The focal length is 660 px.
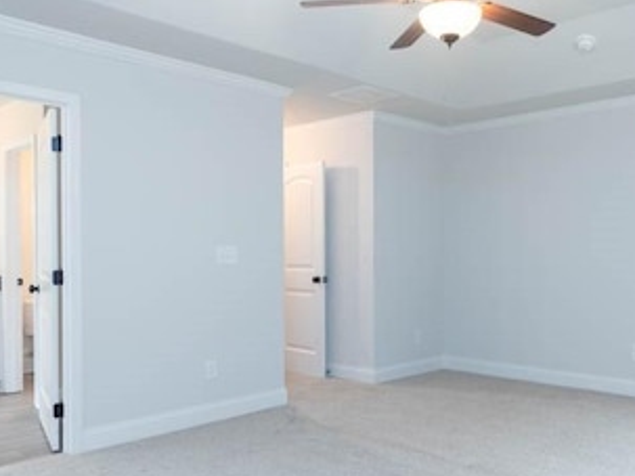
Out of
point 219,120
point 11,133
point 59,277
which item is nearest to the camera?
point 59,277

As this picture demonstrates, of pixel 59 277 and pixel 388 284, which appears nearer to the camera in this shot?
pixel 59 277

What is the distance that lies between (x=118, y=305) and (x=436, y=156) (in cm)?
369

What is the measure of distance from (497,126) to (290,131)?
2.06 metres

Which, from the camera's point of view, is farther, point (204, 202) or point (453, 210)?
point (453, 210)

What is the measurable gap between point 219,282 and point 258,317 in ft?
1.55

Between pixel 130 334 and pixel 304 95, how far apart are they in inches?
92.5

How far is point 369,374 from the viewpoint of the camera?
596 centimetres

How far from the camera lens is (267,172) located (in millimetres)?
5153

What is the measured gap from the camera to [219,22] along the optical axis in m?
3.97

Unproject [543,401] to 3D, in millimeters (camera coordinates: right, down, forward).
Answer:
(1817, 1310, 5140)

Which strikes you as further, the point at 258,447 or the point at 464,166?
the point at 464,166

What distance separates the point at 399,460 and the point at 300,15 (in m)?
2.77

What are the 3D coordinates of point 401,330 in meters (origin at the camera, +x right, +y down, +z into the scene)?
(0.81, 0.88, 6.25)

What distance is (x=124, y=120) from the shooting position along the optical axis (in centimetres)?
432

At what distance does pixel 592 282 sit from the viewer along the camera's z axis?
18.4ft

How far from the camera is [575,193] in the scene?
18.8ft

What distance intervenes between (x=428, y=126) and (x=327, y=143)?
1.02 m

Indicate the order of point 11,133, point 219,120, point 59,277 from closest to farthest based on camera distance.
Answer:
point 59,277 < point 219,120 < point 11,133

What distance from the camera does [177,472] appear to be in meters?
3.63

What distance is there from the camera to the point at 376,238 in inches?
238

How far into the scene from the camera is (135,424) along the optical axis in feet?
14.1

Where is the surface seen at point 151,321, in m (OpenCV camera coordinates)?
(-1.08, 0.56, 4.42)
